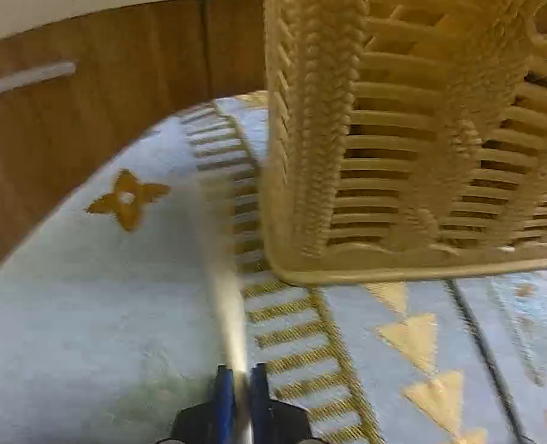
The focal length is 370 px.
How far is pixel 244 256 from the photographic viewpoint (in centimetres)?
15.8

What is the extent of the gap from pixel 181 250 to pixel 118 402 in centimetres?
7.0

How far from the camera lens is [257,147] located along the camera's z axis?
0.661 ft

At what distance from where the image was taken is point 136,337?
13.3 centimetres

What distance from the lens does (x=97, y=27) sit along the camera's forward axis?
0.228m

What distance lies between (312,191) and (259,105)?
153 millimetres

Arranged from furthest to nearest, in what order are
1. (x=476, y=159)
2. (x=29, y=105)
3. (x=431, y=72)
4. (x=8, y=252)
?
(x=8, y=252), (x=29, y=105), (x=476, y=159), (x=431, y=72)

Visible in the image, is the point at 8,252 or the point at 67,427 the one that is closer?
the point at 67,427

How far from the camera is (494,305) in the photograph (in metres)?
0.146

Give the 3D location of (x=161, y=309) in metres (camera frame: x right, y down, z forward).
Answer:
(-0.045, 0.035, 0.141)

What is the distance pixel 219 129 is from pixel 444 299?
0.498 ft

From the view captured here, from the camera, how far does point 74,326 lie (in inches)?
5.28

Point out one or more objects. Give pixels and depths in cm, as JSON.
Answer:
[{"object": "yellow utensil basket", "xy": [443, 86], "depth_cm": 8.0}, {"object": "patterned blue cloth", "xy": [76, 322], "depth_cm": 13.5}, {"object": "pale chopstick", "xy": [229, 303], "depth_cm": 14.3}]

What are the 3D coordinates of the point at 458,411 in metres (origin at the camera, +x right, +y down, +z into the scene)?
(0.074, 0.069, 0.117)

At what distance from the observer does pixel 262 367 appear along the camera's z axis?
12.3cm

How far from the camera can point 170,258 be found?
15.6 centimetres

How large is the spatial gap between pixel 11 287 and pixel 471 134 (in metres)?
0.196

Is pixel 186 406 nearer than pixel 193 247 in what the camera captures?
Yes
